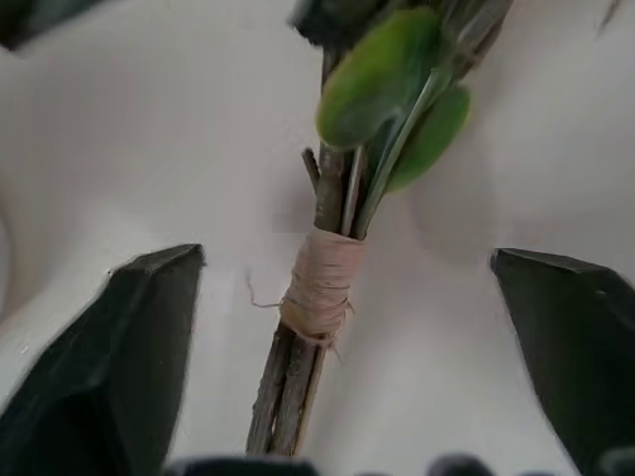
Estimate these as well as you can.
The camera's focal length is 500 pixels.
Please give distance of point [507, 267] from point [385, 400].
Options: 0.087 m | 0.159 m | 0.291 m | 0.047 m
0.047 m
Give me the depth of point [385, 400].
Options: 0.059 m | 0.126 m
0.126 m
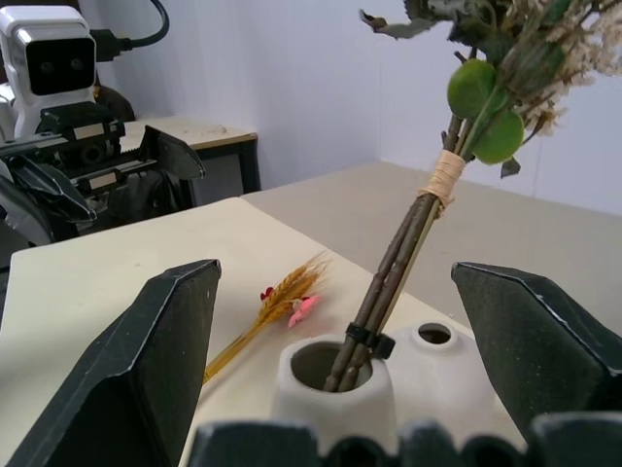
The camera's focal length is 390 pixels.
Please give distance of point [204, 285] from point [257, 305].
Options: 0.345 m | 0.550 m
0.345 m
Give me the depth of point [67, 97].
Options: 0.248 m | 0.151 m
0.248 m
